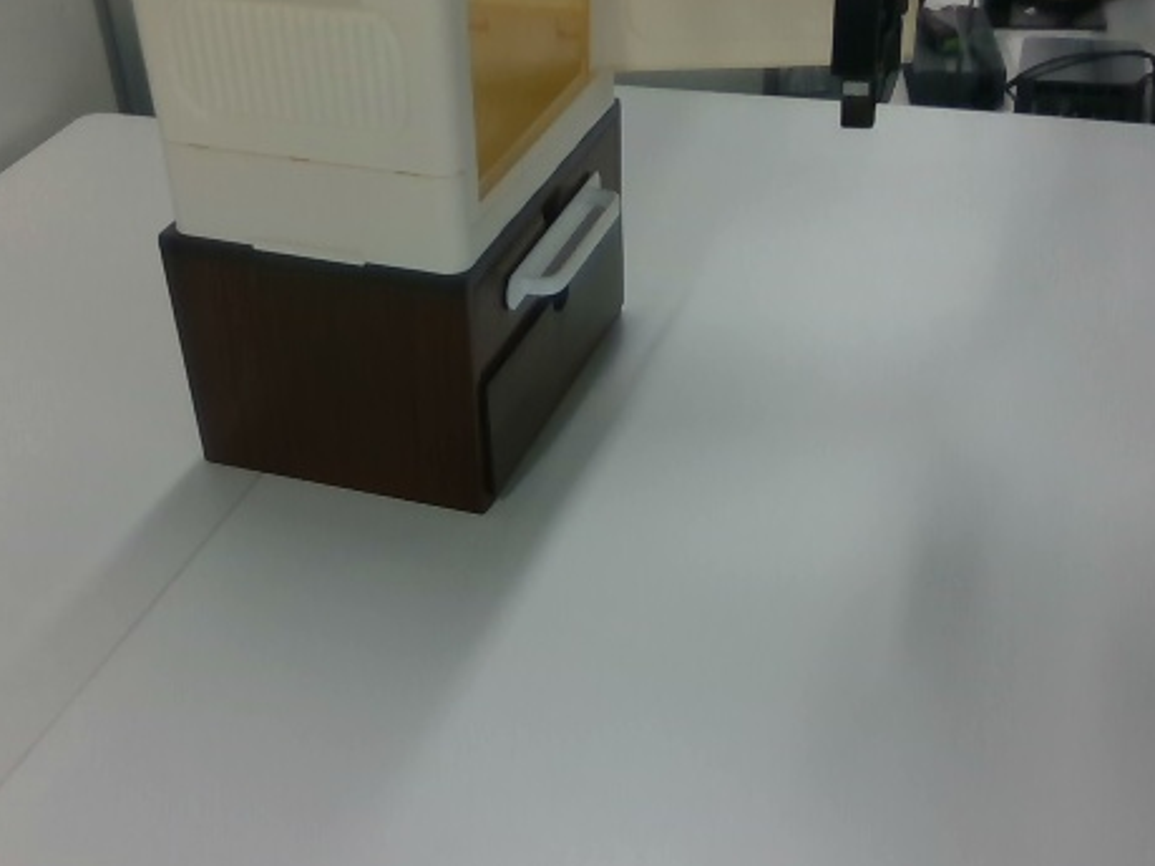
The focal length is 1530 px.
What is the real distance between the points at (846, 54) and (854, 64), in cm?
2.1
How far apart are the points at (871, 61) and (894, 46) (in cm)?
12.3
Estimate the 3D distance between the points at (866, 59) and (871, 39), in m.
0.01
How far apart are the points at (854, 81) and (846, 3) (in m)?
0.06
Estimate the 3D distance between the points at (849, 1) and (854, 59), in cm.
3.7
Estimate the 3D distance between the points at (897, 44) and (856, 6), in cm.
13.4
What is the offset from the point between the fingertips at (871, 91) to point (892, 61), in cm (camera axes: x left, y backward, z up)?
-2.1, -2.6, 2.8
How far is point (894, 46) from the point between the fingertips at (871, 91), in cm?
4.6
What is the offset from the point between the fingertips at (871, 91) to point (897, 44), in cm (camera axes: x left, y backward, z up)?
-2.2, -1.7, 3.8
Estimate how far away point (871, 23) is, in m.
0.95
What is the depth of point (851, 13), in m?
0.96
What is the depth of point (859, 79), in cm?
99.2
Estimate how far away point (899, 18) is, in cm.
105.9
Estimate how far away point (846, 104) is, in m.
1.01
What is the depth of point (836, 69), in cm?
97.5
